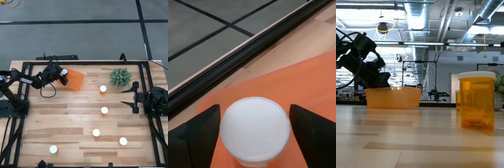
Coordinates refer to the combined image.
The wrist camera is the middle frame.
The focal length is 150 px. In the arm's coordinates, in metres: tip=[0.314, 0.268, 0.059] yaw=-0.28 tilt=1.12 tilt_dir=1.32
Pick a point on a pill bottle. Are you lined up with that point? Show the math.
Pill bottle: pixel (254, 128)
Spot straight below the gripper: (256, 111)
Error right in the image ≈ -0.002 m
Error up in the image ≈ -0.016 m
Image right, in the arm's axes = (cos(yaw), sin(yaw)) = (cos(-0.28), sin(-0.28)) = (0.961, -0.276)
Image up, in the arm's axes = (-sin(yaw), cos(yaw)) = (0.276, 0.961)
Move = error right × image right + error up × image up = -0.002 × (0.961, -0.276) + (-0.016) × (0.276, 0.961) = (-0.006, -0.015) m
Goal = tip + move = (0.314, 0.268) + (-0.006, -0.015) = (0.308, 0.253) m
Distance to move = √((-0.006)² + (-0.015)²) = 0.016 m
Lined up (within 0.02 m)? 0.016 < 0.02, so yes
